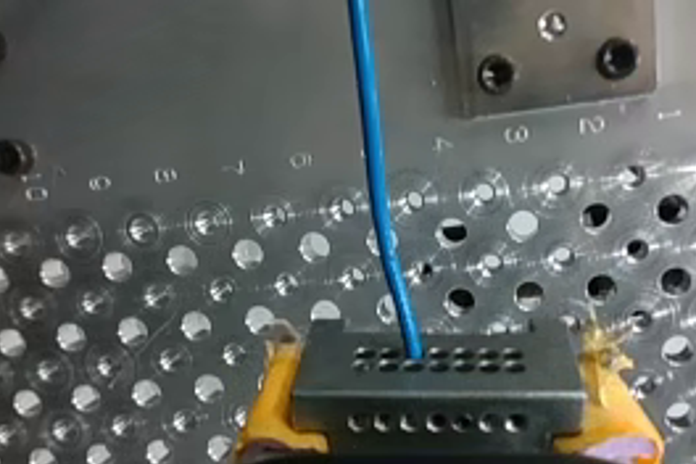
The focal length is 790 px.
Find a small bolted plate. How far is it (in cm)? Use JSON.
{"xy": [547, 54], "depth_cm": 20.6}
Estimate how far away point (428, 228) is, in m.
0.225
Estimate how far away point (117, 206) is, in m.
0.234
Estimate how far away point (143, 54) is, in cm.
22.1
